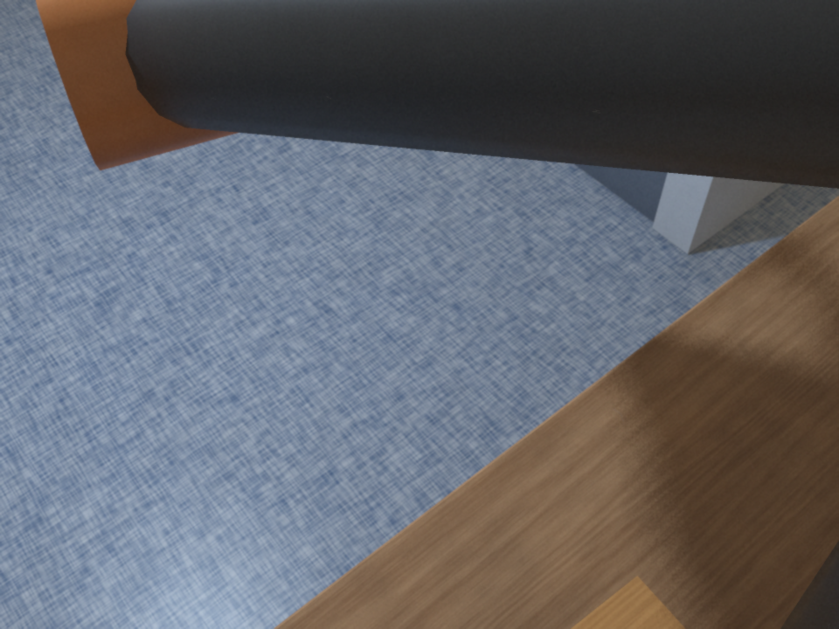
- For my depth test, please say which of the spot at 72,29 and the spot at 613,362 is the farther object. Tell me briefly.
- Farther: the spot at 613,362
- Please tell me the depth of the spot at 239,376 as seen from the camera. (in metres) Round it. Tell me briefly.
- 1.53 m or so.
- Tell me which of the spot at 158,583 and the spot at 240,68 is more distant from the lens. Answer in a sentence.
- It would be the spot at 158,583.
- What's the straight distance from the spot at 239,376 over to the spot at 826,599 in metres? Round it. Tell me briefly.
- Best guess: 1.36 m.
- Please give distance of the spot at 72,29 from the spot at 402,140. (in metres) Round it. Tell me briefly.
- Best guess: 0.17 m.
- Does the spot at 402,140 lie beyond 0.5 m of the camera? Write 1 for yes and 0 for no.
- 0
